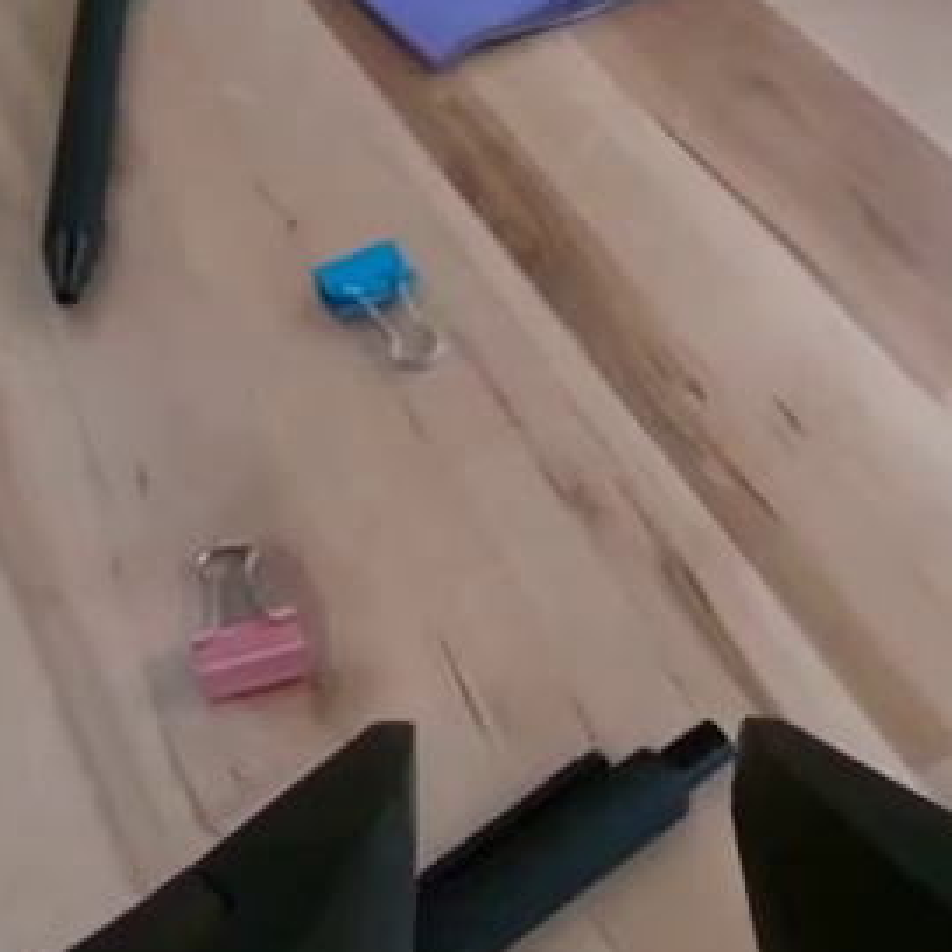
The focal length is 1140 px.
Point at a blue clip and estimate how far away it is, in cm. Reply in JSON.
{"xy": [369, 278], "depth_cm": 19.0}
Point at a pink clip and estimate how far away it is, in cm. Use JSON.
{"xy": [246, 652], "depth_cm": 15.2}
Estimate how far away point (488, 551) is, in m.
0.165
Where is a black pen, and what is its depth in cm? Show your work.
Pixel: (554, 848)
Endpoints: (517, 805), (583, 895)
Size in pixels = sqrt((583 - 517)^2 + (895 - 805)^2) = 112 px
Real size ≈ 1.3 cm
Depth = focal length * real size / size in pixels = 1140 * 1.3 / 112 = 13.2 cm
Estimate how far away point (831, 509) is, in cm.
16.9
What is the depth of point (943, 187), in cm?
21.1
